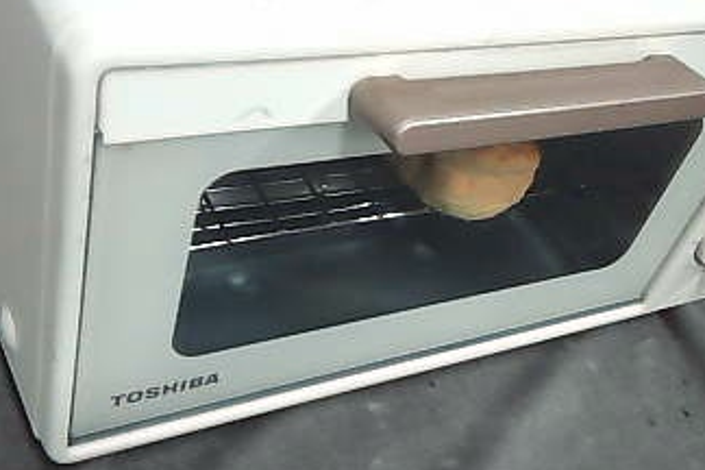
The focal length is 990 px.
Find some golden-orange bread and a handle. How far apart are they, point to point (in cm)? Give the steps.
Golden-orange bread: pixel (475, 181), depth ~ 39.1 cm
Handle: pixel (423, 116), depth ~ 28.0 cm
Offset across the image ~ 2.5 cm
Depth offset = 39.1 - 28.0 = 11.1 cm
Total distance = sqrt(offset across the image**2 + depth offset**2) = sqrt(2.5**2 + 11.1**2) = 11.4 cm
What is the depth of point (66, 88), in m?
0.252
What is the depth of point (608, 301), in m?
0.491
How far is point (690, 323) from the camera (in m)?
0.559
